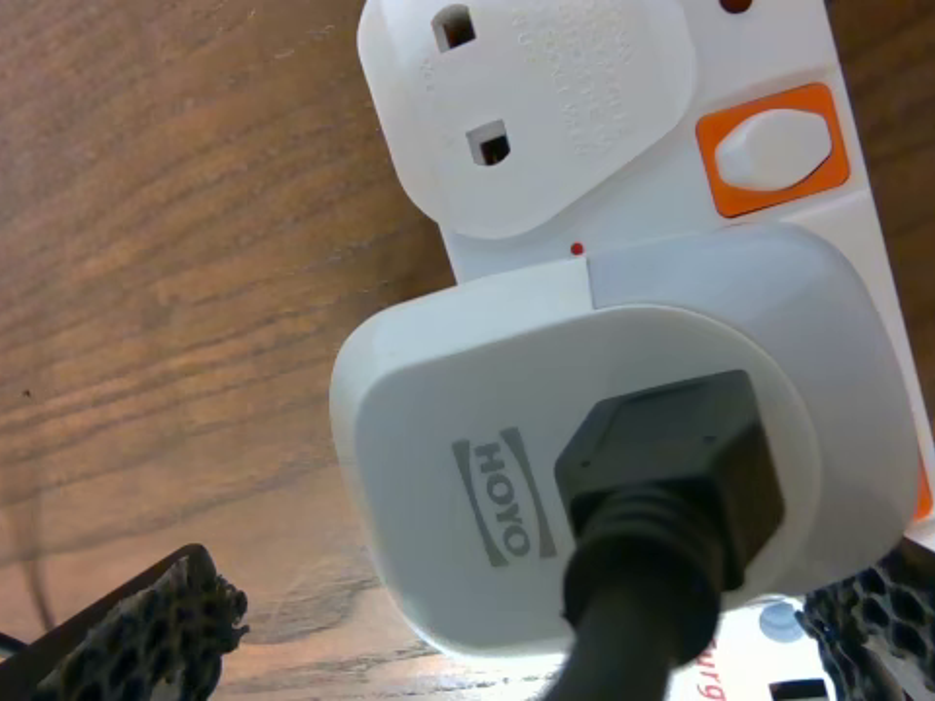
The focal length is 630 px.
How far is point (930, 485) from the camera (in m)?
0.101
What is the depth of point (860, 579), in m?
0.077
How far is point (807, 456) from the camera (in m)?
0.065
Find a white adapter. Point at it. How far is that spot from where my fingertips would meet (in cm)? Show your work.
Where the fingertips would meet: at (489, 579), depth: about 9.5 cm
White adapter: at (624, 145), depth: about 9.4 cm
Ahead = object depth - fingertip depth = 9.4 - 9.5 = -0.1 cm
Right of the fingertips: about 2.0 cm
Down from the fingertips: about -6.5 cm
Straight-line distance = sqrt(ahead^2 + right^2 + down^2) = sqrt((-0.1)^2 + 2.0^2 + (-6.5)^2) = 6.8 cm
